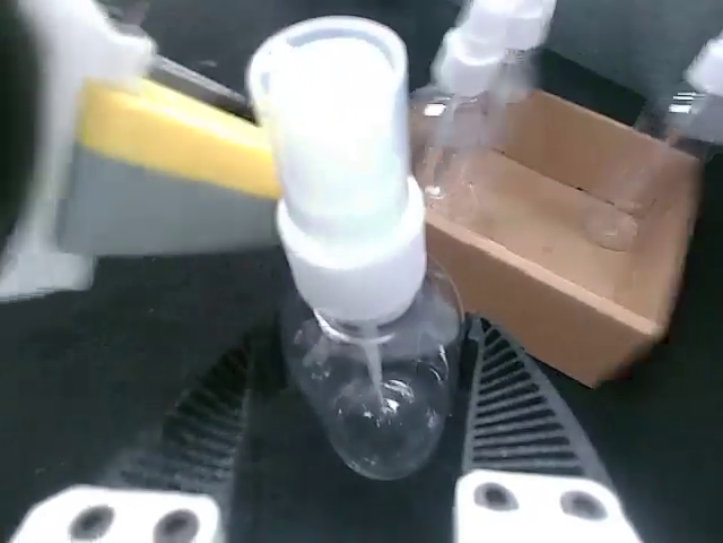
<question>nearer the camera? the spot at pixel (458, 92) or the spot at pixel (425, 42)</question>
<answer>spot at pixel (458, 92)</answer>
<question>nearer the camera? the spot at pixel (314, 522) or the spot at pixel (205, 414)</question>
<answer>spot at pixel (205, 414)</answer>
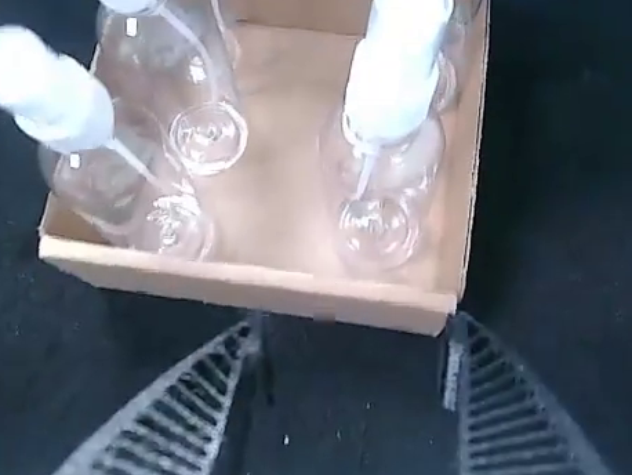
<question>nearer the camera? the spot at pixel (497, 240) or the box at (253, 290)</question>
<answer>box at (253, 290)</answer>
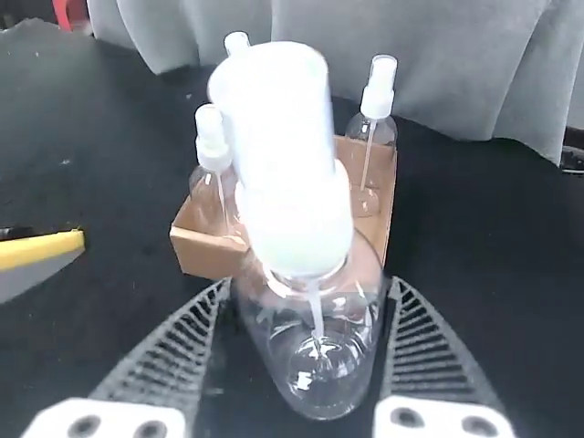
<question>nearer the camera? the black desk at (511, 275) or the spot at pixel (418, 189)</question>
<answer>black desk at (511, 275)</answer>
